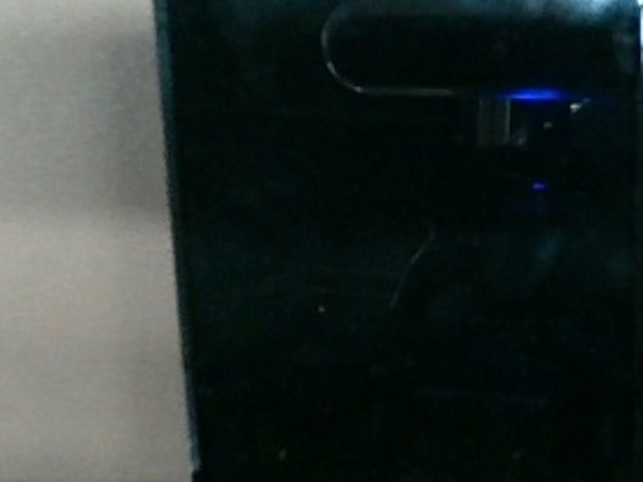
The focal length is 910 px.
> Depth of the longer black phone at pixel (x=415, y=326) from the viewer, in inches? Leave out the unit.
4.9
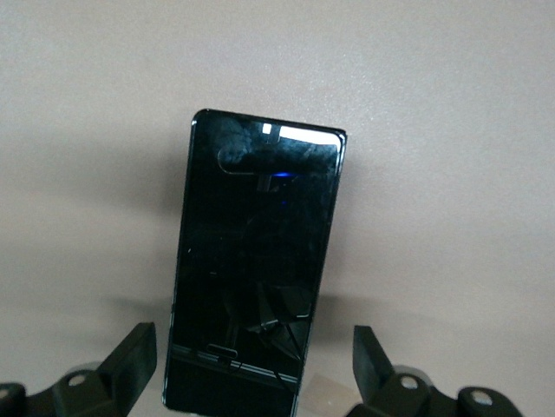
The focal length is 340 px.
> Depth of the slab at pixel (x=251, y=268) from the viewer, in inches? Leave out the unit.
6.1
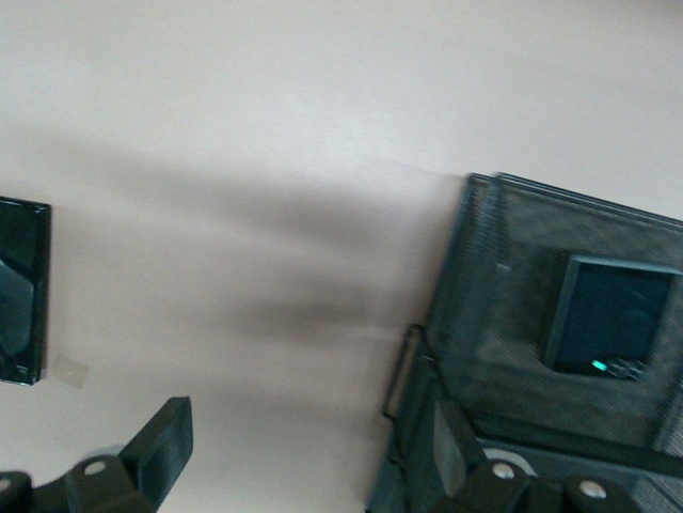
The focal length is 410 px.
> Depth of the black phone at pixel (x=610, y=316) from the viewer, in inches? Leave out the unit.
10.8
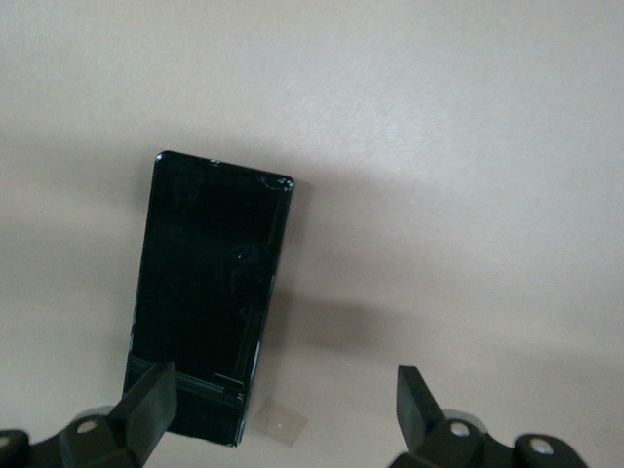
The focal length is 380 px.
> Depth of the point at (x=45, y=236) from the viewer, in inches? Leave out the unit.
8.3
